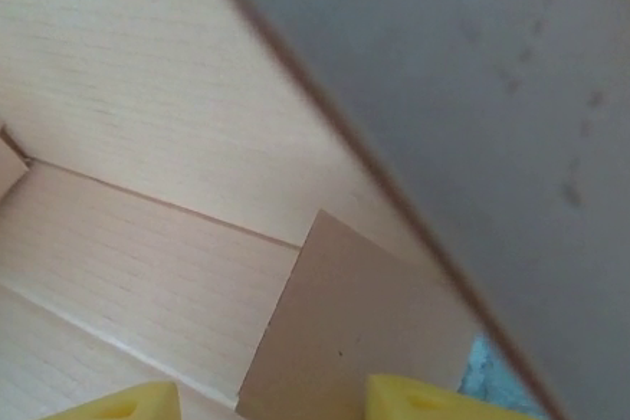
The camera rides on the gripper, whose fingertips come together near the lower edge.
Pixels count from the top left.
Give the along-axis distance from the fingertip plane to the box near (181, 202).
2.3 inches
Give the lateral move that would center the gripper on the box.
Left by 0.9 inches
